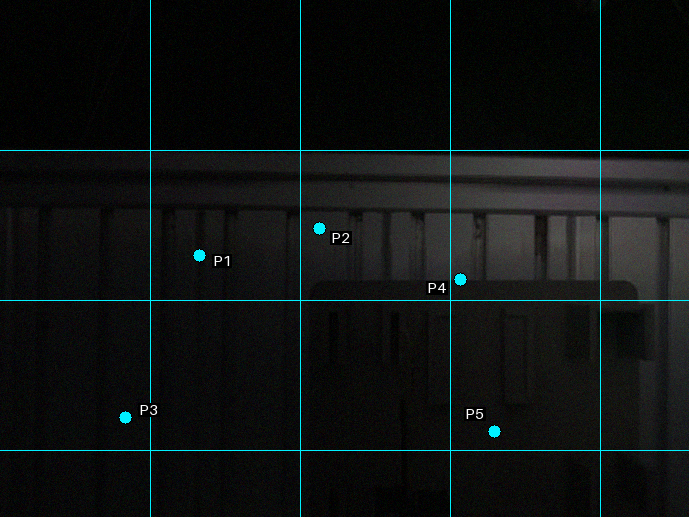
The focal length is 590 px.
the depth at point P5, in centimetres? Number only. 35.7
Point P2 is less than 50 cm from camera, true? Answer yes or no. yes
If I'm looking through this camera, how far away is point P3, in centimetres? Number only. 37.4
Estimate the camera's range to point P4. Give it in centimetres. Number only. 37.2
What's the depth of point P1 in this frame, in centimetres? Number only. 38.3
